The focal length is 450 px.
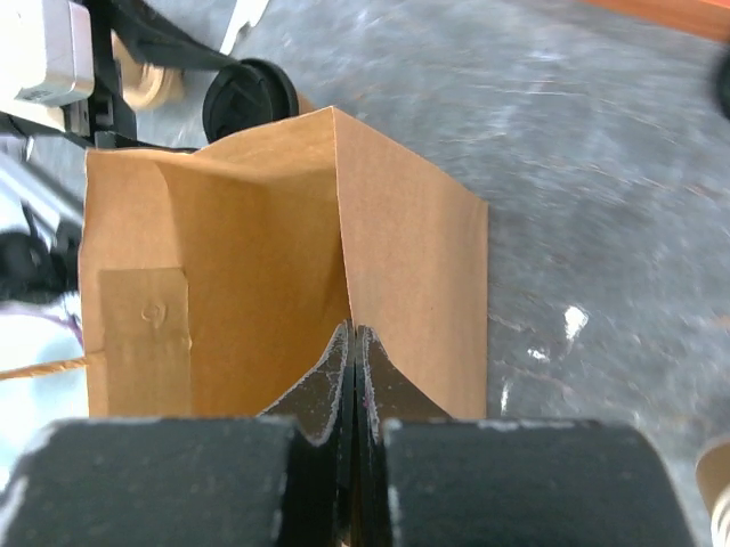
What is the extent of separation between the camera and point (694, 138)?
0.35m

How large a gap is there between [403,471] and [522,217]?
0.41 m

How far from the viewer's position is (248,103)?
1.129 feet

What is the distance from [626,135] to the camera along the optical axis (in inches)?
14.61

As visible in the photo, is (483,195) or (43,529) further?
(483,195)

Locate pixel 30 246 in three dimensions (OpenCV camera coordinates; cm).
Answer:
(-39.0, -3.3, 51.7)

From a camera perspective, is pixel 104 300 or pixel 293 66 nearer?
pixel 104 300

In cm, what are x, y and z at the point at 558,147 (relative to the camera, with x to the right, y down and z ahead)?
(17.3, -11.2, 39.2)

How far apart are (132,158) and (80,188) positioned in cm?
53.4

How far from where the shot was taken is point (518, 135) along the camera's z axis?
1.328ft

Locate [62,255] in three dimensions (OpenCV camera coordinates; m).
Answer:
(-0.391, -0.024, 0.574)

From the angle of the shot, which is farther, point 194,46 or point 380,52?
point 380,52

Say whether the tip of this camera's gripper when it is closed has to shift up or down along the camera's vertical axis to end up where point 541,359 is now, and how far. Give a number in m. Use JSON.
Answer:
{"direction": "down", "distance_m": 0.057}

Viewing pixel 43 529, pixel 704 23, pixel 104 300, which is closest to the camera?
pixel 43 529

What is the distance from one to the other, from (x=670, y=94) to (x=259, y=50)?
0.41 m

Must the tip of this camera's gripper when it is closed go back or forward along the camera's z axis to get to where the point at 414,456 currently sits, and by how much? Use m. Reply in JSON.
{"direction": "back", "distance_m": 0.116}

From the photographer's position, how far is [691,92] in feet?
1.16

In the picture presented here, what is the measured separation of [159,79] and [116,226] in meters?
0.38

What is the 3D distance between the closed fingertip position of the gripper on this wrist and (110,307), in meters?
0.13

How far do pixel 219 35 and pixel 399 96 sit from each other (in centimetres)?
24.7

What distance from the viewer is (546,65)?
39.2 cm

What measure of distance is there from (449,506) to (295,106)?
0.35m

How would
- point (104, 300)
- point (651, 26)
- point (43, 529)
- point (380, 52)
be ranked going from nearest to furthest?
point (43, 529), point (104, 300), point (651, 26), point (380, 52)

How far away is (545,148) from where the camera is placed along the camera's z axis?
0.40 metres

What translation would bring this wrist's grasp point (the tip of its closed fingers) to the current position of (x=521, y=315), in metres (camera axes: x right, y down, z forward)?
(0.149, 0.017, 0.263)

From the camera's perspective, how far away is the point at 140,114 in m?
0.58

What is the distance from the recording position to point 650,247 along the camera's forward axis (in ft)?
1.21
